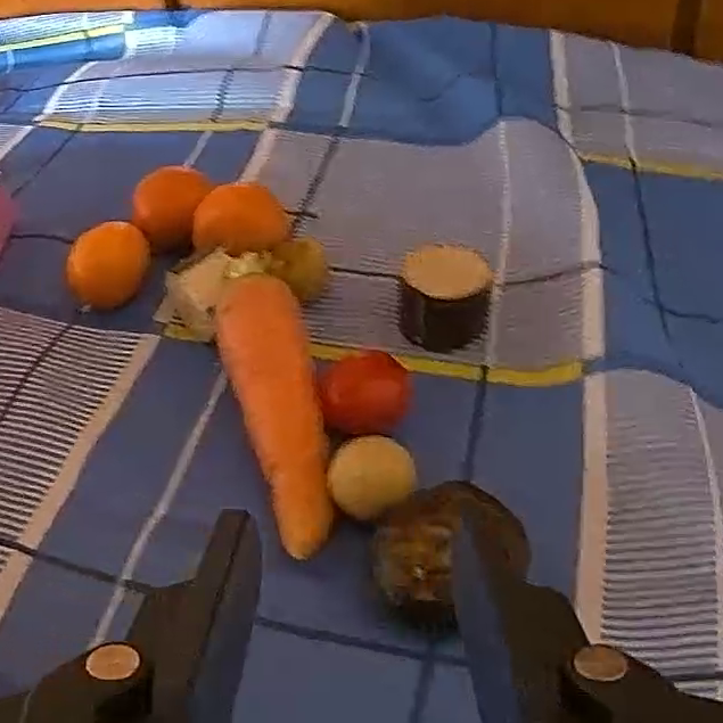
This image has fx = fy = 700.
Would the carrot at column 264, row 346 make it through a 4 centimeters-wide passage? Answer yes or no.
yes
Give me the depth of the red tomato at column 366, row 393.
about 22.5 centimeters
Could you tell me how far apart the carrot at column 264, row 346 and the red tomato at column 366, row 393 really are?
about 3.7 centimeters
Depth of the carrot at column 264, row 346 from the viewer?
about 23.0 centimeters
